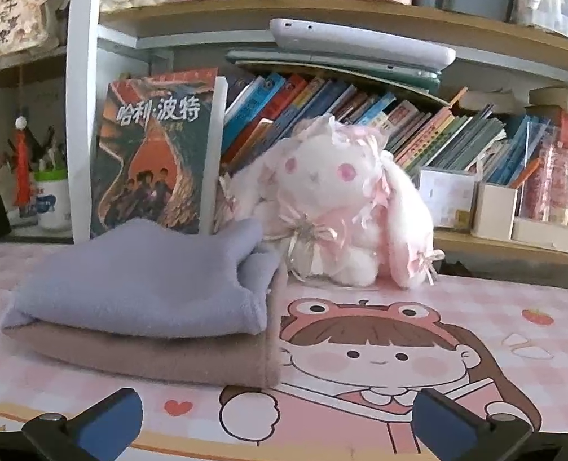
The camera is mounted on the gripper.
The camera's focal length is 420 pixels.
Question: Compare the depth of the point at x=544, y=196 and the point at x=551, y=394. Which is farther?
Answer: the point at x=544, y=196

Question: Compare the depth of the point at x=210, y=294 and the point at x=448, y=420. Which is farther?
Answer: the point at x=210, y=294

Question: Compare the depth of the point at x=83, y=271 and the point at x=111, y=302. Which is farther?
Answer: the point at x=83, y=271

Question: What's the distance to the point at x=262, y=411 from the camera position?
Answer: ~22.5 centimetres

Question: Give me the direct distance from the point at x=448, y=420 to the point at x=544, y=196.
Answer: ~53.1 centimetres

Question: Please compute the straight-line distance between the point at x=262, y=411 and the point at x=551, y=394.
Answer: ~20.4 centimetres

